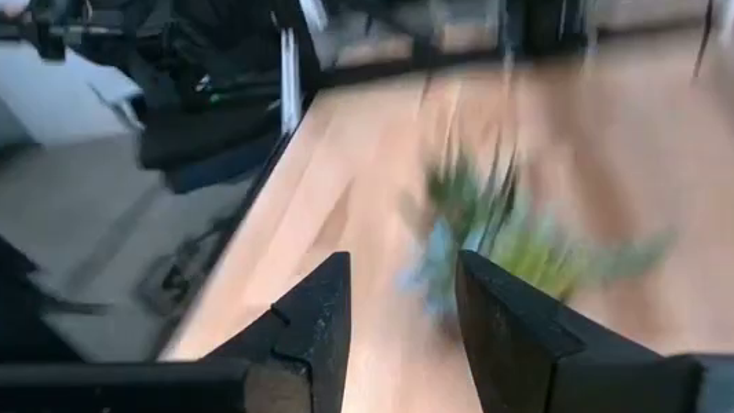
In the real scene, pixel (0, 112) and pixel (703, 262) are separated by 4.127 m, point to point.
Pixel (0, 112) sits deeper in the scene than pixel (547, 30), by 2.560 m.
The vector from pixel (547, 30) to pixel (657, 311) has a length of 0.434 m.
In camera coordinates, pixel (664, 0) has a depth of 0.636 m.
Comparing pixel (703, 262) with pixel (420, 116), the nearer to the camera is pixel (703, 262).
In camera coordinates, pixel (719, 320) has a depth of 0.302 m.
